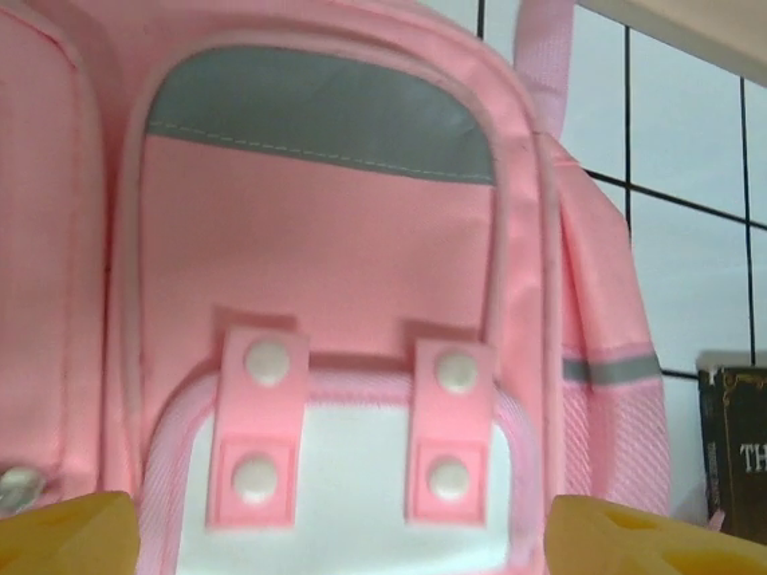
**Question:** On which side of the dark brown book at (732, 392), right or left as the camera sees it, should a brace go so it doesn't tip when the gripper pushes it sideways?
**Answer:** right

**Question:** If the gripper needs to retreat from the dark brown book at (732, 392), does it go left or right from the camera's viewpoint?
**Answer:** left

